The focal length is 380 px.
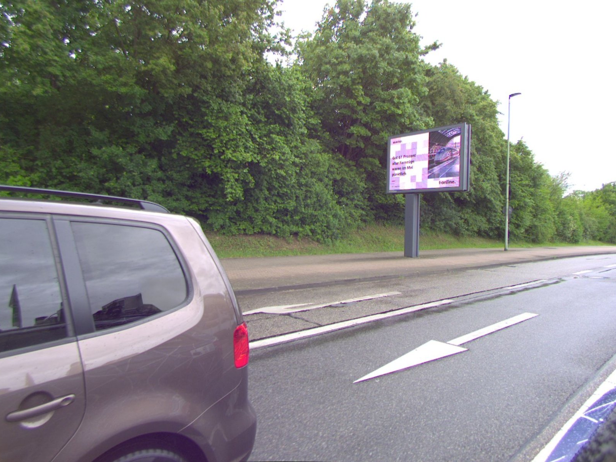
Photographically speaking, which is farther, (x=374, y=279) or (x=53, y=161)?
(x=53, y=161)

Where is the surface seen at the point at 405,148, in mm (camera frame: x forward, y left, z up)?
(18649, -4656, 3813)

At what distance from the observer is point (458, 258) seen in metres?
18.3

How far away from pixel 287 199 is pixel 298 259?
5120mm

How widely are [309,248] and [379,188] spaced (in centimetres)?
770

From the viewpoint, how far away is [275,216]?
19470mm

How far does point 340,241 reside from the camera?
21578 millimetres

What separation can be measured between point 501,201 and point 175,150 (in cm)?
2800

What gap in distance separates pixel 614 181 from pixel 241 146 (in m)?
70.1

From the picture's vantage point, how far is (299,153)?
1856cm

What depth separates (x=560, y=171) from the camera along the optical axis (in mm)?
47012

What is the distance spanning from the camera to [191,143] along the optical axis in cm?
1467

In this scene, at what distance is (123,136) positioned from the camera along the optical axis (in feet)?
45.7

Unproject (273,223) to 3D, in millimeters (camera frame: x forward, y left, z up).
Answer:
(18729, 1714, 376)

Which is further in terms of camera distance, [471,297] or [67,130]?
[67,130]

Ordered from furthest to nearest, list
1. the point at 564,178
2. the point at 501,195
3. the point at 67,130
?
the point at 564,178
the point at 501,195
the point at 67,130

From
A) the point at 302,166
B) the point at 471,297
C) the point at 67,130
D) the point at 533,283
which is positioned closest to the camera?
the point at 471,297

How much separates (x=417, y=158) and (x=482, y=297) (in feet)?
34.5

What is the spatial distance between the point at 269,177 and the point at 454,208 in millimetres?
20664

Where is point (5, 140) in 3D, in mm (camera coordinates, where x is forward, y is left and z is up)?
(14082, 11668, 3370)

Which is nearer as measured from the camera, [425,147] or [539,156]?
[425,147]

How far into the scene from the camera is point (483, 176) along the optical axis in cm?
2849

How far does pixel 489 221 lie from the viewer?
34662 millimetres
